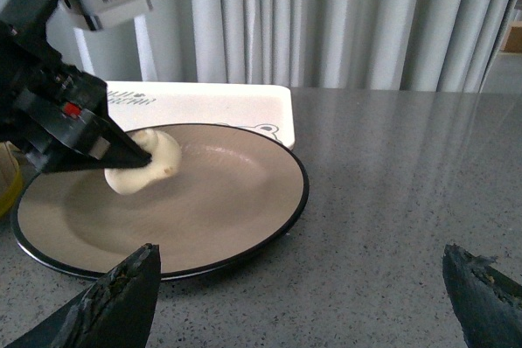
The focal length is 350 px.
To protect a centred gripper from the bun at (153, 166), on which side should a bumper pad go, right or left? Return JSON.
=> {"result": "left"}
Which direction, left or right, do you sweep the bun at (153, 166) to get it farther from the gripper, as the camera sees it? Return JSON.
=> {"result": "left"}
